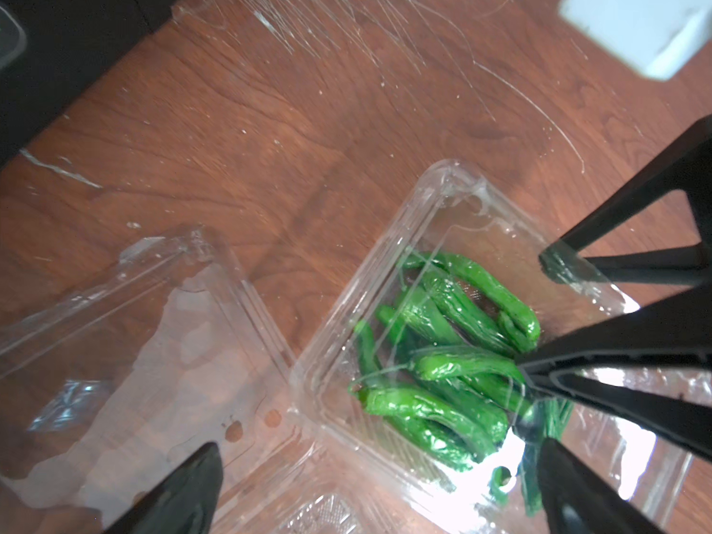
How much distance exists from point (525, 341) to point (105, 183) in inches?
9.36

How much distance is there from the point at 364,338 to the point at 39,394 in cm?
16.2

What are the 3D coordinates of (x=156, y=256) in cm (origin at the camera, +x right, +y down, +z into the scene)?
(-10.8, -0.5, 18.5)

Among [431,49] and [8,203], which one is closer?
[8,203]

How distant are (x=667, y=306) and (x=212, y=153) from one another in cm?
22.0

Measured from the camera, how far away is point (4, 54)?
0.139m

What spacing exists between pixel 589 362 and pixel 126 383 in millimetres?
214

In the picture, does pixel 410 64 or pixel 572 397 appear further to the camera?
pixel 410 64

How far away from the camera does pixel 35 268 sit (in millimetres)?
177

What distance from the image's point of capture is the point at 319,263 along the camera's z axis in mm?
195

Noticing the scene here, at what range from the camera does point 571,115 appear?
23.4 centimetres

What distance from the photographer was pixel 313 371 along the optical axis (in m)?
0.186

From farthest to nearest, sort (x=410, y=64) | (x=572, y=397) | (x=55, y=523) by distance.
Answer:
(x=410, y=64)
(x=55, y=523)
(x=572, y=397)

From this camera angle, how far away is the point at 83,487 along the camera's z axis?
0.169 m

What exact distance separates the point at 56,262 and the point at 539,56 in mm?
336

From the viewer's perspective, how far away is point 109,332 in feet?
0.584

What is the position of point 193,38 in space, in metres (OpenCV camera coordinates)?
(-0.096, -0.129, 0.202)

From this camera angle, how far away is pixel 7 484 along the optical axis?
0.166 m

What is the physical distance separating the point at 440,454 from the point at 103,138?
23.9 cm

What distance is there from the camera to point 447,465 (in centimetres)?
16.4

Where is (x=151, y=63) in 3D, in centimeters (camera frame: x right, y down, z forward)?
(-11.7, -11.0, 19.6)

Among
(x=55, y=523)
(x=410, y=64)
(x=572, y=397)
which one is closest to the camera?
(x=572, y=397)
